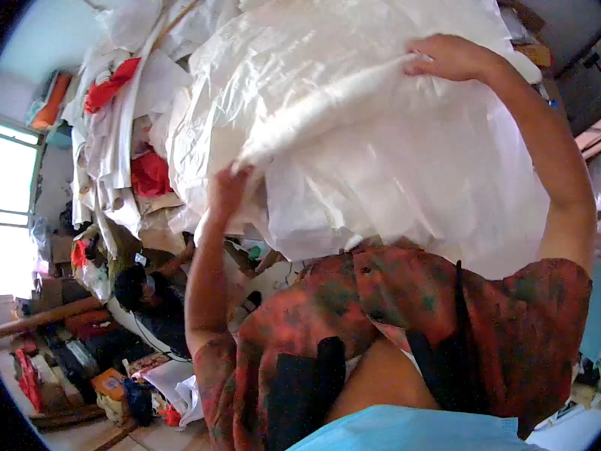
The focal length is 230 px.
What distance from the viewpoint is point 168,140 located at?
0.504 metres

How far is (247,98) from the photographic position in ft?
1.151

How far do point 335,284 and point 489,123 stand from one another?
0.419m

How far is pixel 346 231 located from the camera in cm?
40.0

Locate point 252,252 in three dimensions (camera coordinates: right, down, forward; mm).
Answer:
(-253, 141, 1198)

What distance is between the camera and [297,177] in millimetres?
409

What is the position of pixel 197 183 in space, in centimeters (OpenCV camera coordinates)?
(-24.5, -9.8, 50.6)

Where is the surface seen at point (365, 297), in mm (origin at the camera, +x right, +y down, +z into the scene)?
(74, 84, 253)

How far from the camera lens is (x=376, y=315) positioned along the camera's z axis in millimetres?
222

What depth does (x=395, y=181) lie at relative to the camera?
0.360m

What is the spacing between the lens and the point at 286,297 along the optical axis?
312 mm

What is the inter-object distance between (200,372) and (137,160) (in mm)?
706

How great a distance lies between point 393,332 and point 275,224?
1.008 ft

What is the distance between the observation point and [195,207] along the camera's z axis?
0.573m

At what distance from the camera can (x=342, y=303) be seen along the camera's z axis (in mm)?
258
